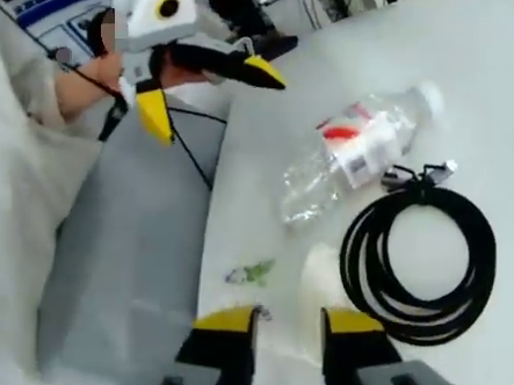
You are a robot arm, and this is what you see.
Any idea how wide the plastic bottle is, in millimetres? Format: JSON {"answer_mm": 58}
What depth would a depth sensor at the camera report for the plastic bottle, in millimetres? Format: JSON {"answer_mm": 163}
